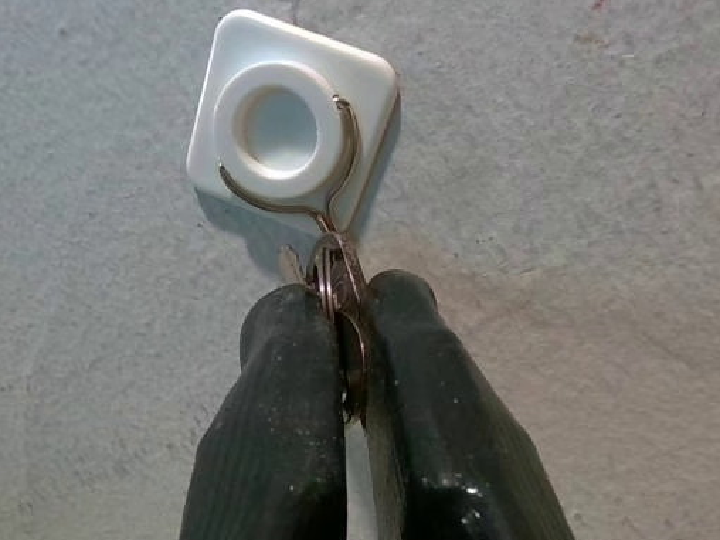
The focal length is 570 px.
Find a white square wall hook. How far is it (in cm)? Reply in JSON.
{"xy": [295, 111], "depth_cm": 12.0}
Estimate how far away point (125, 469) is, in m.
0.181
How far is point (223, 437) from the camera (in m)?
0.063
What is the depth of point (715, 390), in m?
0.124
